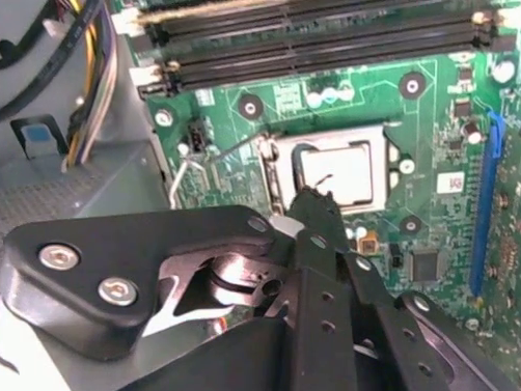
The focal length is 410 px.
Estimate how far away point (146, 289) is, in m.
0.075
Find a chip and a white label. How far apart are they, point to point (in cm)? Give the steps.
Chip: at (424, 262), depth ≈ 23.7 cm
White label: at (453, 180), depth ≈ 20.9 cm
Offset across the image ≈ 4.4 cm
Depth offset = 23.7 - 20.9 = 2.8 cm
Straight-line distance = √(offset across the image² + depth offset²) = √(4.4² + 2.8²) = 5.2 cm
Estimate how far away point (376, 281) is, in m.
0.122
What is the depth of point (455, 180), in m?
0.209
